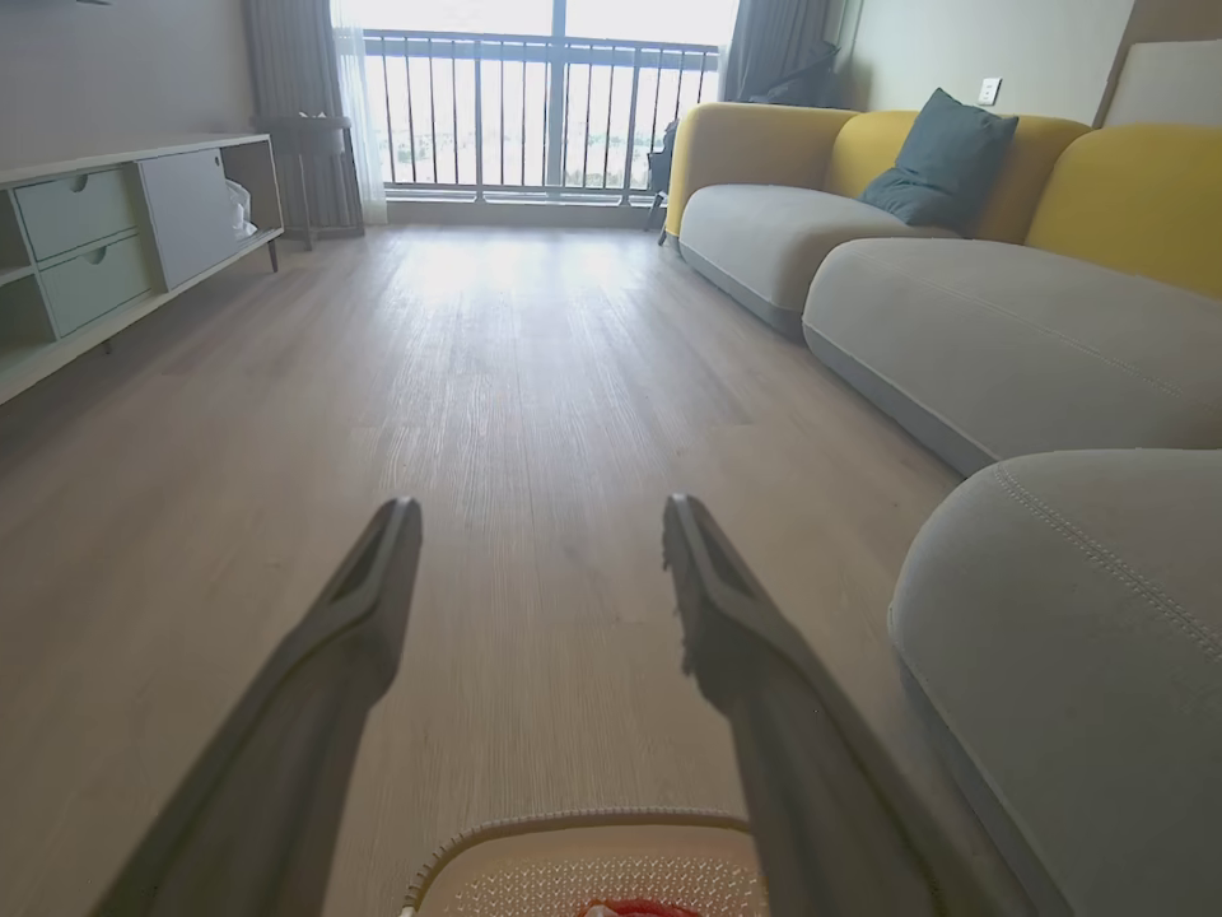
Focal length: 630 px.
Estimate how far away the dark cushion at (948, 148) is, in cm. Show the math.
True size: about 37.7 cm
Endpoints: (910, 224), (970, 106)
Size in the image = sqrt((970 - 910)^2 + (224 - 106)^2) = 132 px
Depth = focal length * true size / size in the image = 630 * 37.7 / 132 = 179.9 cm
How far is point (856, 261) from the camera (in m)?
1.458
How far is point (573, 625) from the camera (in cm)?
83.3
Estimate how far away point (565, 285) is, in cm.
229.5
